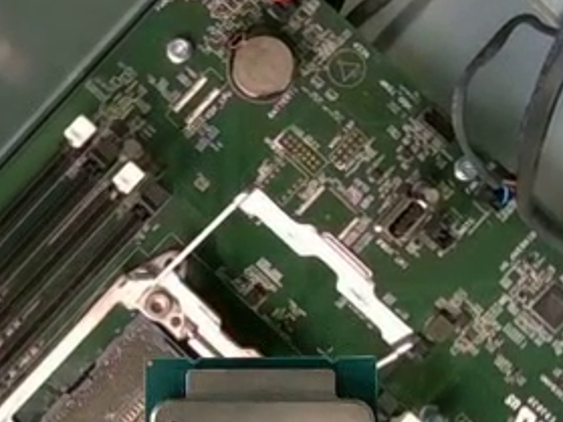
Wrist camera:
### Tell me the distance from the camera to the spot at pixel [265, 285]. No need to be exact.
26cm.

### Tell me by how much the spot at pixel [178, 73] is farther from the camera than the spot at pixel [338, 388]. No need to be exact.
10cm.

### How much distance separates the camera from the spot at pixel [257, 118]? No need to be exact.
26cm.

